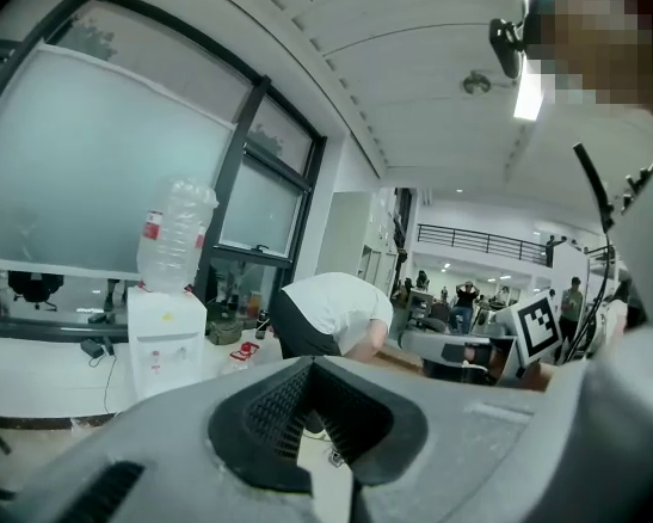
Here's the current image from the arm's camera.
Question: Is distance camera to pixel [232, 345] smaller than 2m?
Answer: yes

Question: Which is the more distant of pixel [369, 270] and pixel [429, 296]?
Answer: pixel [429, 296]

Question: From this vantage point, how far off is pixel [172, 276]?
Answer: about 0.5m

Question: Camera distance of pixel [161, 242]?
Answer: about 0.5m

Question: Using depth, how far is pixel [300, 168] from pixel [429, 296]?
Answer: about 2.8m

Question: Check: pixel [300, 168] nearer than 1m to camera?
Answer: no

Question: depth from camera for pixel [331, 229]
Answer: about 1.7m

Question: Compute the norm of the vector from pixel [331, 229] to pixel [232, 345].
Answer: about 1.3m

